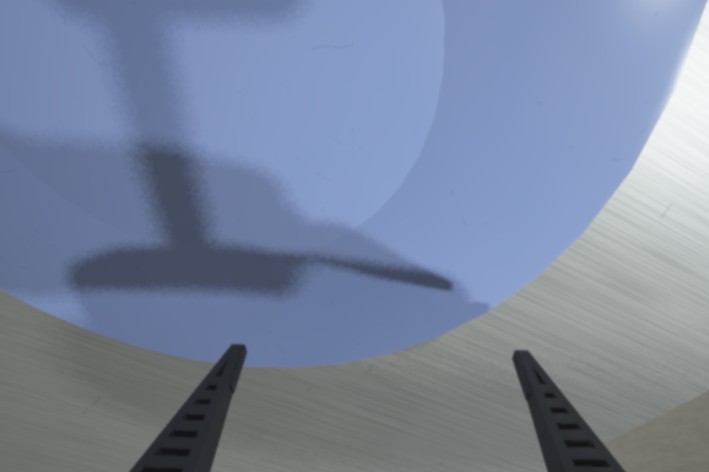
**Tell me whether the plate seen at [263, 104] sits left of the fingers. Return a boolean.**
True

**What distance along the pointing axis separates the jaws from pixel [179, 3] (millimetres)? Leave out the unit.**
38

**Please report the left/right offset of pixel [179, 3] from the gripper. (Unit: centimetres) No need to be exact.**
left by 6

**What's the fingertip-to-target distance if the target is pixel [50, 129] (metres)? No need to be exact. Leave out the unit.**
0.13

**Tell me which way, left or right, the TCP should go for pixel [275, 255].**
left

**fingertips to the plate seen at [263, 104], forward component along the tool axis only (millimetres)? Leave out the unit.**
37

